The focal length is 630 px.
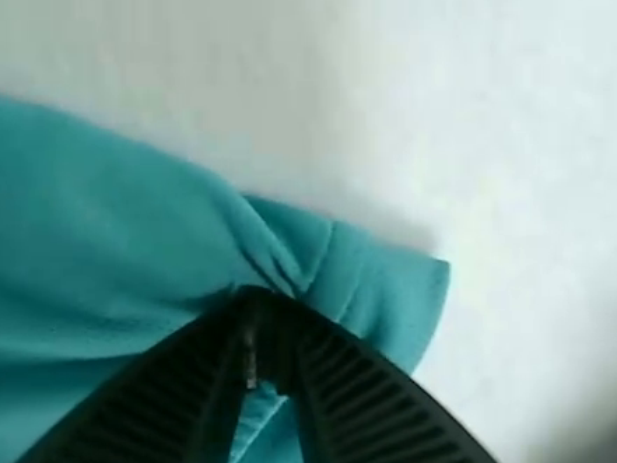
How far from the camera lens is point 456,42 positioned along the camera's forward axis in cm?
11.9

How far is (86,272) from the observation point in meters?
0.120

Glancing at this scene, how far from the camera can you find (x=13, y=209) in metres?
0.115

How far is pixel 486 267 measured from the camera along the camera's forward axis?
134mm

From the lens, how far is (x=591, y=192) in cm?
13.0

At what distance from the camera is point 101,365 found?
0.415 feet

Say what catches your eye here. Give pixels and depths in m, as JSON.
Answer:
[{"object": "teal shirt", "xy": [17, 263], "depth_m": 0.118}]

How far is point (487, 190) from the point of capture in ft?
0.422

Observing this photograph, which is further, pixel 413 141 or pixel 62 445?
pixel 413 141

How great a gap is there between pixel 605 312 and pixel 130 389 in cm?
10.0

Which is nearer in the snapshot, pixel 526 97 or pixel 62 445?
pixel 62 445

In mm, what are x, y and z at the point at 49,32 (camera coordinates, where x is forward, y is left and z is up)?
(113, 47, 36)

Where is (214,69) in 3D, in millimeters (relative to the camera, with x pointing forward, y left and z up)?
(117, 17, 30)

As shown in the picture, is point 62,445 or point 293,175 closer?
point 62,445

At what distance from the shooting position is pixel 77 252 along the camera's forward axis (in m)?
0.119

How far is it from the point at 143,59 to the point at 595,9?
3.32 inches

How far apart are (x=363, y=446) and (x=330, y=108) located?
0.203ft

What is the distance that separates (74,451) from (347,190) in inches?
2.66
